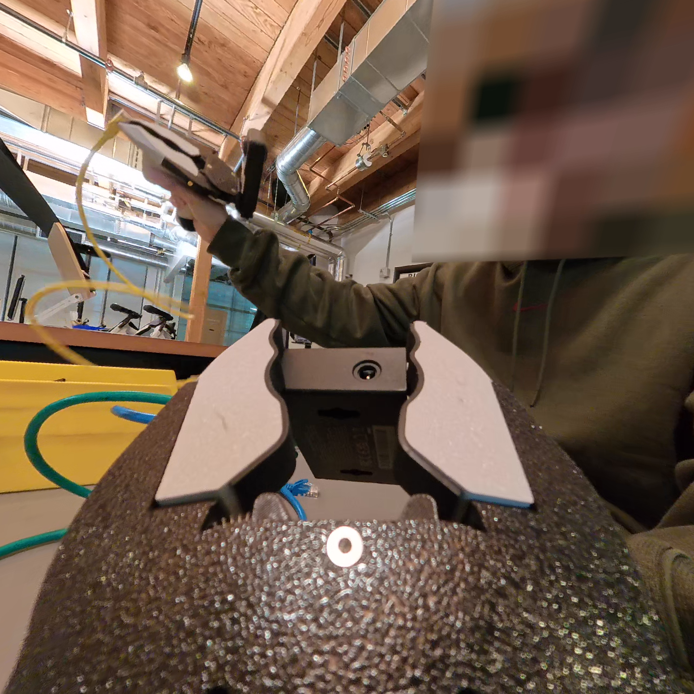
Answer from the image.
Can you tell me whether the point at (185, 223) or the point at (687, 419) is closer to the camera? point at (687, 419)
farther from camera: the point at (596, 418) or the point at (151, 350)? point at (151, 350)
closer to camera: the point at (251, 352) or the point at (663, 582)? point at (251, 352)
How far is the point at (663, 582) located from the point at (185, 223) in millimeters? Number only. 623
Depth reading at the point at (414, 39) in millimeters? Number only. 1590
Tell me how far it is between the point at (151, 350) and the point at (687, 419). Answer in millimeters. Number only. 815
